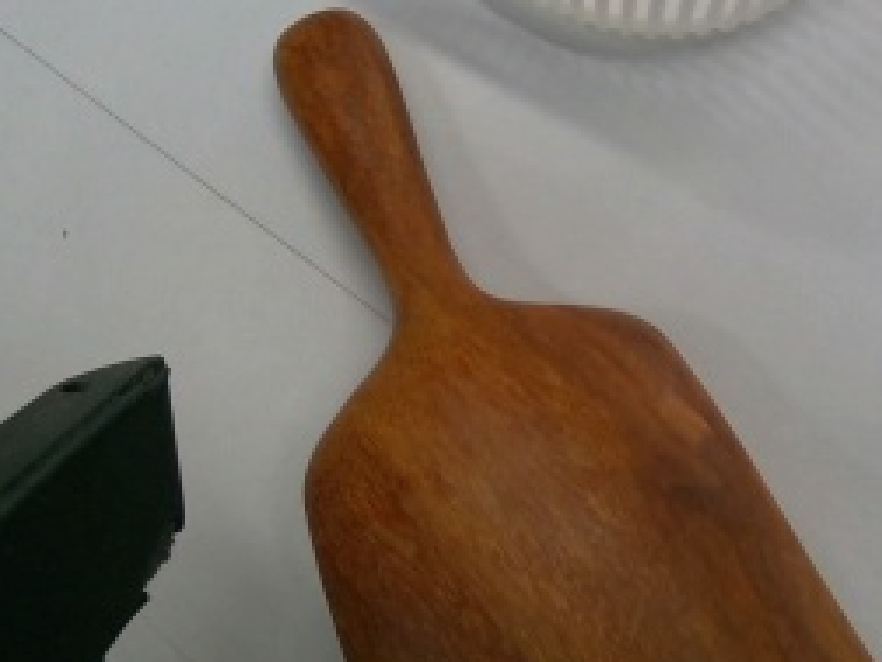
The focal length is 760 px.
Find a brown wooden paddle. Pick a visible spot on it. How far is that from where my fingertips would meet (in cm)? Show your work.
Where the fingertips would meet: pixel (538, 390), depth ≈ 11.2 cm
Brown wooden paddle: pixel (544, 453), depth ≈ 13.8 cm
Forward = object depth - fingertip depth = 13.8 - 11.2 = 2.6 cm
Right of the fingertips ≈ 0.3 cm
Down from the fingertips ≈ 1.3 cm
Distance = √(forward² + right² + down²) = √(2.6² + 0.3² + 1.3²) = 2.9 cm
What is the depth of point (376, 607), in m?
0.14
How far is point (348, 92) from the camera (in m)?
0.19
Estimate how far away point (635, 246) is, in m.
0.19
